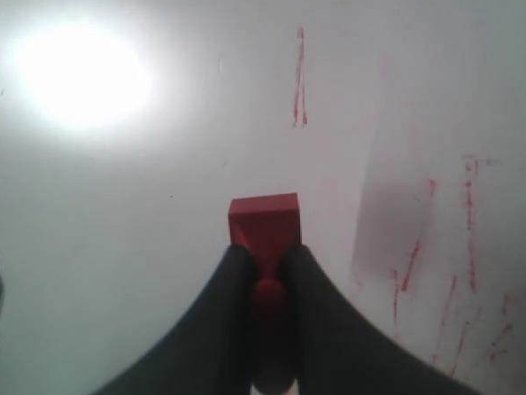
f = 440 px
Please report the distance between the lens and the red stamp at pixel 264,219. A rough figure will do. Write numbers in words. Answer: Five inches.
What is the true 3D distance from the spot at pixel 96,272 to the red stamp at pixel 264,219? A rough figure will do. Write numbers in words. Answer: Nine inches.
please estimate depth for the spot at pixel 444,225
A rough figure will do. Write numbers in words. Answer: Six inches.
How much distance lies between the spot at pixel 106,52 and the spot at pixel 444,225, point to point? A rough figure will do. Write numbers in words. Answer: Nine inches.
Determine the distance from the spot at pixel 69,116 to the spot at pixel 140,139. A rough figure will do. Write numbers in words. Answer: Four inches.
Is the gap between the camera and the spot at pixel 140,139 smaller than 4.5 inches? Reply YES or NO. Answer: NO.
State how much farther from the camera the spot at pixel 69,116 is than the spot at pixel 186,302. A rough figure will do. Write numbers in words. Answer: Three inches.
Depth to the spot at pixel 106,52, please. A rough figure will do. Write numbers in words. Answer: Eleven inches.
